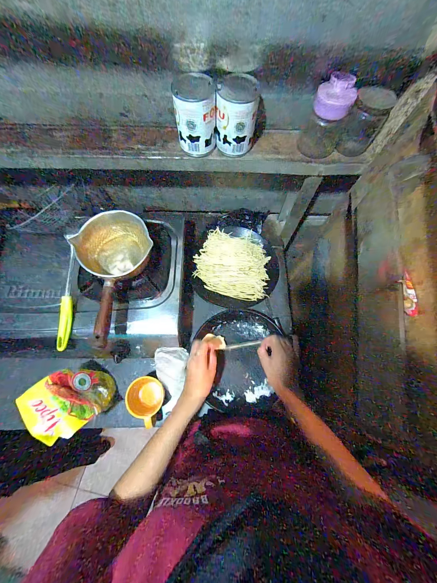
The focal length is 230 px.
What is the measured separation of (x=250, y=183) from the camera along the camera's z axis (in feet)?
2.127

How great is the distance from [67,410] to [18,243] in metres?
0.426

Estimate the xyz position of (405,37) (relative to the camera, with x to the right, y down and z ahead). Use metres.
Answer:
(0.282, -0.383, 0.339)

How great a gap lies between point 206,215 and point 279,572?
76.2 cm

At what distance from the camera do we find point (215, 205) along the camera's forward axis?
27.26 inches

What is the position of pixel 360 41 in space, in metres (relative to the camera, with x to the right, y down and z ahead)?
(0.227, -0.400, 0.360)

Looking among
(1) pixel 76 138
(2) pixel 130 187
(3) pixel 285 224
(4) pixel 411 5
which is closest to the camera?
(4) pixel 411 5

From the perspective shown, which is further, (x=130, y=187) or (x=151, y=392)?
(x=130, y=187)

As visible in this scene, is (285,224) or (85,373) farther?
(285,224)

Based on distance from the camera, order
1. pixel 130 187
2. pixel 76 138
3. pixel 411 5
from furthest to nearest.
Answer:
1. pixel 130 187
2. pixel 76 138
3. pixel 411 5

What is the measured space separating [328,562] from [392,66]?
0.773 metres

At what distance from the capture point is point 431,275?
315 mm

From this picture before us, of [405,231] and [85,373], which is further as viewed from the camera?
[85,373]

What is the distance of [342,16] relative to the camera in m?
0.348

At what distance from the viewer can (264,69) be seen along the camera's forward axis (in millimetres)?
393

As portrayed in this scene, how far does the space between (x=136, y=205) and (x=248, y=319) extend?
1.466ft

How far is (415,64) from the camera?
347 mm

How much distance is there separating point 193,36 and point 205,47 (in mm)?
22

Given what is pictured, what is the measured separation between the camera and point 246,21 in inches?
13.65

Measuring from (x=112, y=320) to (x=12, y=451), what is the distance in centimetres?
46.2

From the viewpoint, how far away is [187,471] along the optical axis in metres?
0.427

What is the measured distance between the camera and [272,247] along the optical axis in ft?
2.248

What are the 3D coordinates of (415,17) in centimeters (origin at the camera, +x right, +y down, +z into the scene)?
(28.3, -39.4, 32.4)
